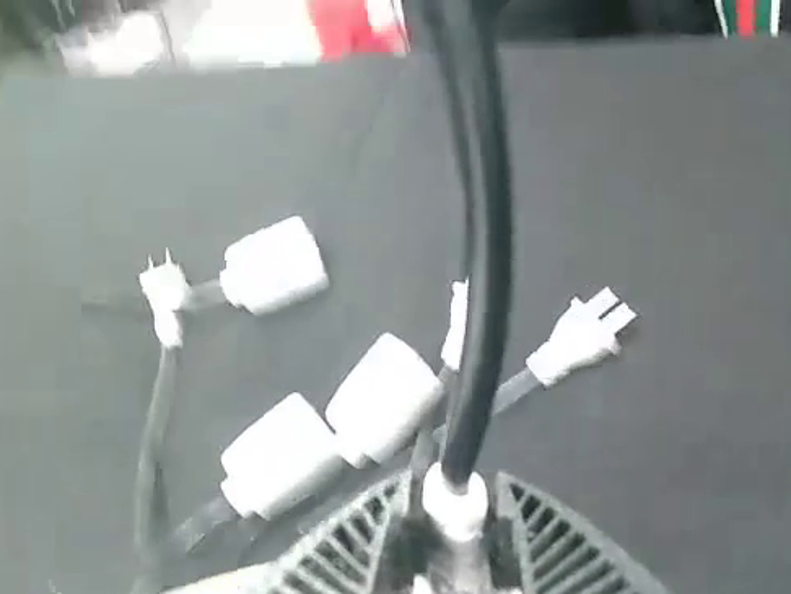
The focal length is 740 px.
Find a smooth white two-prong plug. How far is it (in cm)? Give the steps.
Pixel: (163, 283)
Endpoints: (150, 305), (190, 292)
Size in the image = √((190 − 150)² + (305 − 292)²) = 42 px
True size ≈ 2.4 cm
Distance = focal length × true size / size in the image = 740 × 2.4 / 42 = 42.3 cm
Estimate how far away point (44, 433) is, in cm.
41.5
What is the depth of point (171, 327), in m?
0.421
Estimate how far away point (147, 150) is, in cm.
51.5
